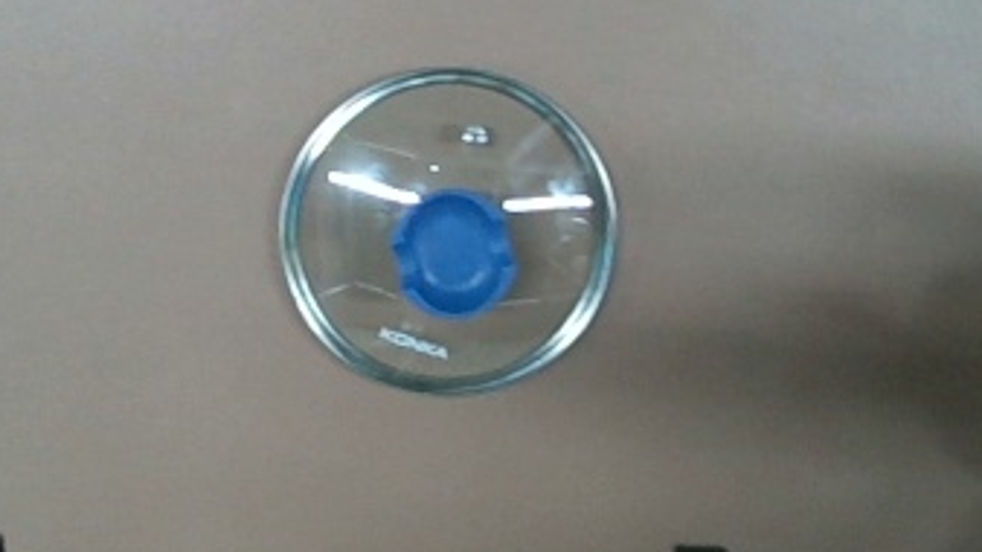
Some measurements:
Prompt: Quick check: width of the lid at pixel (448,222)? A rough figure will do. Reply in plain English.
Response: Just about 17 cm.

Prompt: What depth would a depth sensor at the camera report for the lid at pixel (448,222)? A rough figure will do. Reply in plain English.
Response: Depth: 53 cm.

